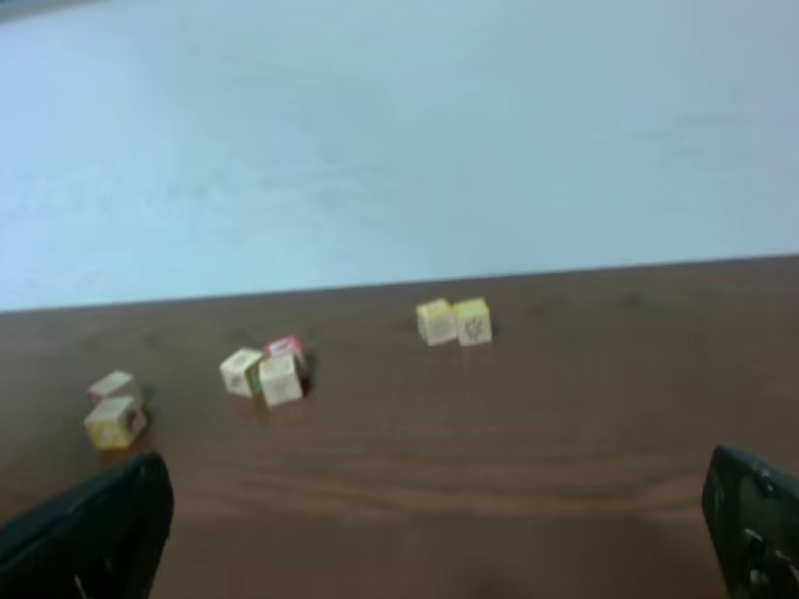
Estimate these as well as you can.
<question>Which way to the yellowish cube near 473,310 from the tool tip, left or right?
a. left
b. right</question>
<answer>b</answer>
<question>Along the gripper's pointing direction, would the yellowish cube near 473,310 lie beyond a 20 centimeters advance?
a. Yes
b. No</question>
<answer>a</answer>
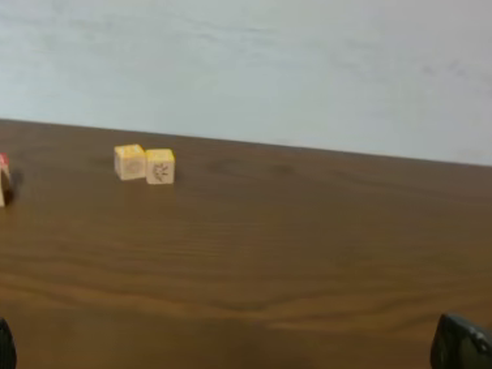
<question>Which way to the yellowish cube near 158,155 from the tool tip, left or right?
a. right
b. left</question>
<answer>b</answer>
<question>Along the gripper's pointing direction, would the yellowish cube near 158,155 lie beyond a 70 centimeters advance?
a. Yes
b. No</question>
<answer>b</answer>
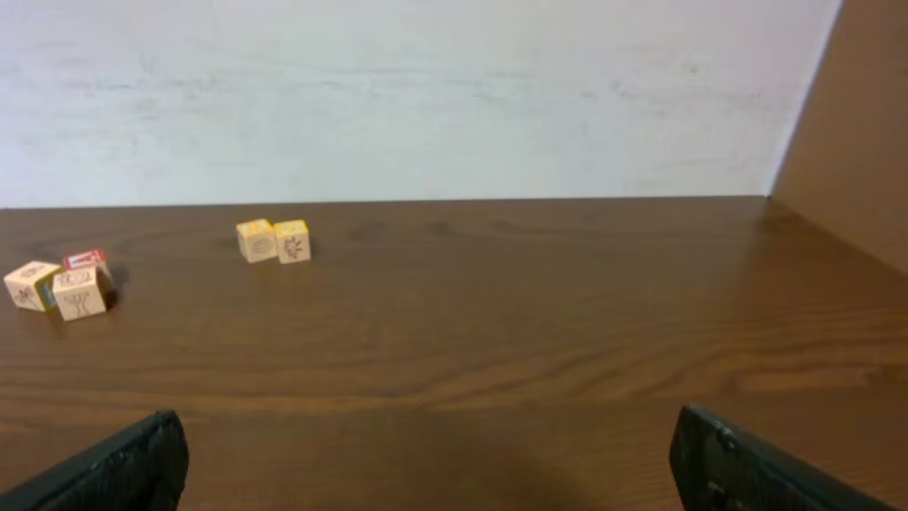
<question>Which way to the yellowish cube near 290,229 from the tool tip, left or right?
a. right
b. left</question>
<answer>b</answer>
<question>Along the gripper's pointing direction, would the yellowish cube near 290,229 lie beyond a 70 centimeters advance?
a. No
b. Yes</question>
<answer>a</answer>
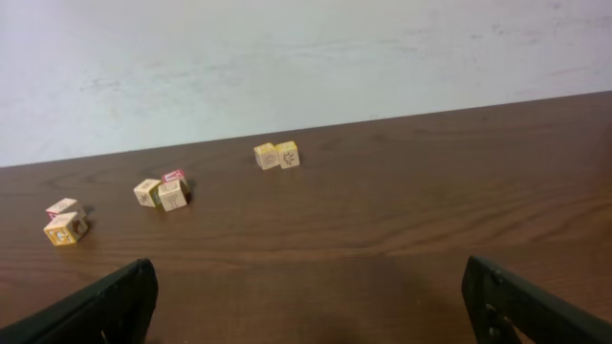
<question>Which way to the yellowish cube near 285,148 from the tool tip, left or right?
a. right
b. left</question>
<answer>b</answer>
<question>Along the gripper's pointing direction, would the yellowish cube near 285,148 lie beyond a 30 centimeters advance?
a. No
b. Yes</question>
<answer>b</answer>
